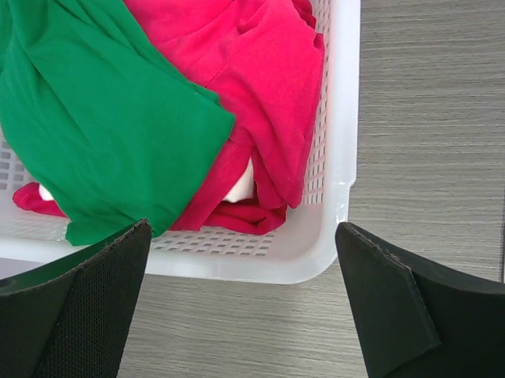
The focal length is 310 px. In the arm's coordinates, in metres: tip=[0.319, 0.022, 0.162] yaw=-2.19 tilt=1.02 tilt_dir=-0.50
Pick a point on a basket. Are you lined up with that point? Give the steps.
Basket: at (289, 255)
Where the gripper would land, going straight down: (272, 230)
Offset right in the picture: about 0.017 m
Offset up in the picture: about -0.016 m
Picture right, in the arm's axes = (cos(yaw), sin(yaw)) = (cos(-2.19), sin(-2.19)) = (-0.580, -0.814)
Picture up, in the arm's axes = (-sin(yaw), cos(yaw)) = (0.814, -0.580)
Move = offset right * picture right + offset up * picture up = 0.017 * (-0.580, -0.814) + (-0.016) * (0.814, -0.580) = (-0.023, -0.005) m
New position = tip + move = (0.319, 0.022) + (-0.023, -0.005) = (0.296, 0.017) m
Distance to move = sqrt((-0.023)^2 + (-0.005)^2) = 0.024 m
Lined up (within 0.02 m)? 0.024 >= 0.02, so no
